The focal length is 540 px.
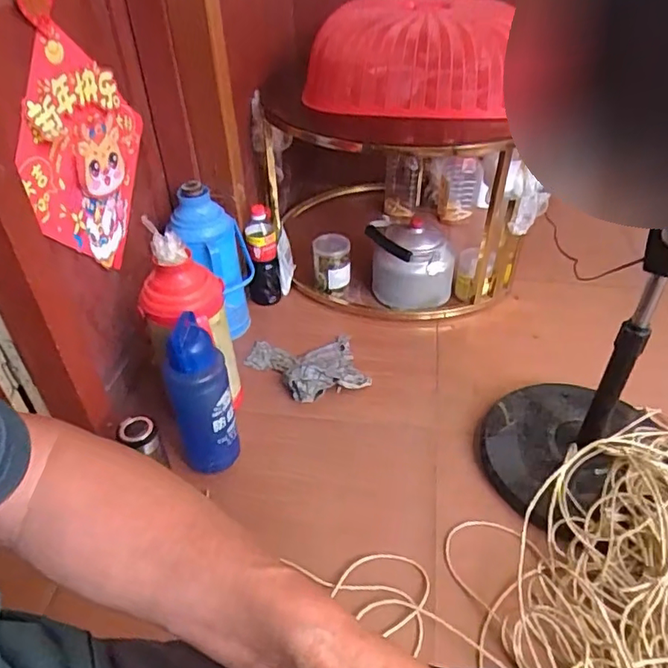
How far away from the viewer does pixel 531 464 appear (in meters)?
0.997

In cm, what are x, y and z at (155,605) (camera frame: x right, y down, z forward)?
(-10.4, 15.8, 31.3)

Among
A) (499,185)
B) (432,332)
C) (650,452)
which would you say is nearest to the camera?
(650,452)

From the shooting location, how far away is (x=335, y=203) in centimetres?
175.6

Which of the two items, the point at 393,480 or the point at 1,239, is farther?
the point at 393,480

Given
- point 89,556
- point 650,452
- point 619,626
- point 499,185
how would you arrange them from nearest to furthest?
point 89,556 < point 619,626 < point 650,452 < point 499,185

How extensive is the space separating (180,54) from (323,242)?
510mm

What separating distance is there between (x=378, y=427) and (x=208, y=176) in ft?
2.120

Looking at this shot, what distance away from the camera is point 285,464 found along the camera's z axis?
105.2 centimetres

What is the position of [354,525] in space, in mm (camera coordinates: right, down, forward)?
(36, 335, 941)

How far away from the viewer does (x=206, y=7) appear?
93.5 cm

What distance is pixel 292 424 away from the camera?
43.81 inches

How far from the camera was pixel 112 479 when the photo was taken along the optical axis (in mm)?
337

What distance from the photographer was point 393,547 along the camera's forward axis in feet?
2.911

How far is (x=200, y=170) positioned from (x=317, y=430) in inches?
23.94

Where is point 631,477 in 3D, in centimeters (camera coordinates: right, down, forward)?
(48.5, 23.4, 87.7)

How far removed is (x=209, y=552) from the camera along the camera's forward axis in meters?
0.308

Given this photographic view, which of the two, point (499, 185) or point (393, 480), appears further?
point (499, 185)

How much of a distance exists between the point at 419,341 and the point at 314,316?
27.3cm

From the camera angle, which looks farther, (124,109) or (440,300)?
(440,300)

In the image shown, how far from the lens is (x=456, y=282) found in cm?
137.1

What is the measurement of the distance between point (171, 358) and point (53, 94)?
421 millimetres

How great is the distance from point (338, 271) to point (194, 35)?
577 millimetres
